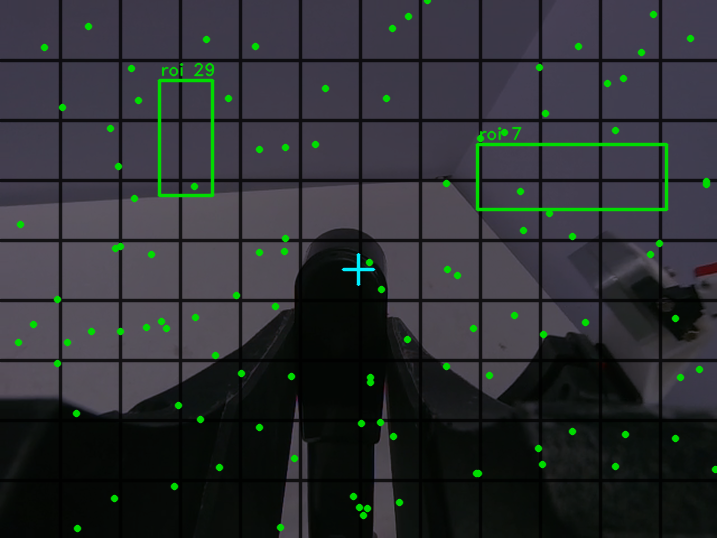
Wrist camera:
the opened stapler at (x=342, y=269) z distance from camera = 0.121 meters.
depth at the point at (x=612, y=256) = 0.194 meters.
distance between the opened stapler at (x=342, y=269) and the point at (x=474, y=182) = 0.867 meters.
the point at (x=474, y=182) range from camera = 0.928 meters.
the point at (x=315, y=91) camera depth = 0.636 meters.
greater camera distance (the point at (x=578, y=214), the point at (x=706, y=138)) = The point at (x=578, y=214).
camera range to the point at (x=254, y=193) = 0.707 meters.
